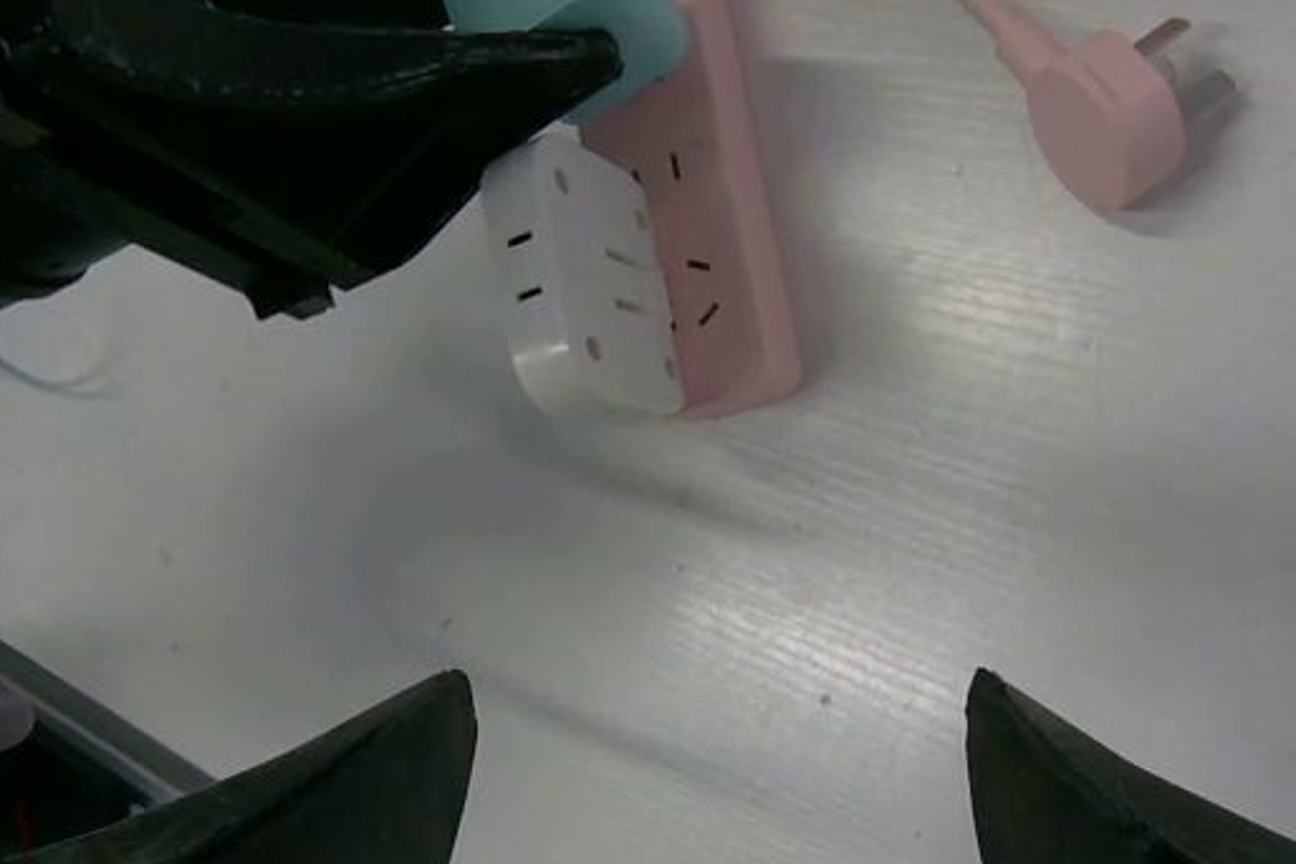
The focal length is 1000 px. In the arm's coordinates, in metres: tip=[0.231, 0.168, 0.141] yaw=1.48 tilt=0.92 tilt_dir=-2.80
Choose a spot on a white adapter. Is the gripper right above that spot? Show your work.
White adapter: at (569, 223)
Spot straight below the gripper: (977, 614)
Gap right in the picture ≈ -0.075 m
Gap up in the picture ≈ 0.095 m
Picture right, in the arm's axes = (cos(yaw), sin(yaw)) = (cos(1.48), sin(1.48)) = (0.091, 0.996)
Picture up, in the arm's axes = (-sin(yaw), cos(yaw)) = (-0.996, 0.091)
Move = gap right × picture right + gap up × picture up = -0.075 × (0.091, 0.996) + 0.095 × (-0.996, 0.091) = (-0.101, -0.066) m
Target = tip + move = (0.231, 0.168) + (-0.101, -0.066) = (0.130, 0.102) m
Length of the move = √((-0.101)² + (-0.066)²) = 0.121 m
Lined up (within 0.02 m)? 0.121 ≥ 0.02, so no
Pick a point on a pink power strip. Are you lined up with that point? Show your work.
Pink power strip: at (688, 137)
Spot straight below the gripper: (977, 614)
Gap right in the picture ≈ -0.072 m
Gap up in the picture ≈ 0.128 m
Picture right, in the arm's axes = (cos(yaw), sin(yaw)) = (cos(1.48), sin(1.48)) = (0.091, 0.996)
Picture up, in the arm's axes = (-sin(yaw), cos(yaw)) = (-0.996, 0.091)
Move = gap right × picture right + gap up × picture up = -0.072 × (0.091, 0.996) + 0.128 × (-0.996, 0.091) = (-0.134, -0.060) m
Target = tip + move = (0.231, 0.168) + (-0.134, -0.060) = (0.097, 0.108) m
Length of the move = √((-0.134)² + (-0.060)²) = 0.147 m
Lined up (within 0.02 m)? 0.147 ≥ 0.02, so no
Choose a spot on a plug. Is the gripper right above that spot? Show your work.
Plug: at (1102, 104)
Spot straight below the gripper: (977, 614)
Gap right in the picture ≈ 0.036 m
Gap up in the picture ≈ 0.115 m
Picture right, in the arm's axes = (cos(yaw), sin(yaw)) = (cos(1.48), sin(1.48)) = (0.091, 0.996)
Picture up, in the arm's axes = (-sin(yaw), cos(yaw)) = (-0.996, 0.091)
Move = gap right × picture right + gap up × picture up = 0.036 × (0.091, 0.996) + 0.115 × (-0.996, 0.091) = (-0.111, 0.046) m
Target = tip + move = (0.231, 0.168) + (-0.111, 0.046) = (0.120, 0.214) m
Length of the move = √((-0.111)² + 0.046²) = 0.120 m
Lined up (within 0.02 m)? 0.120 ≥ 0.02, so no
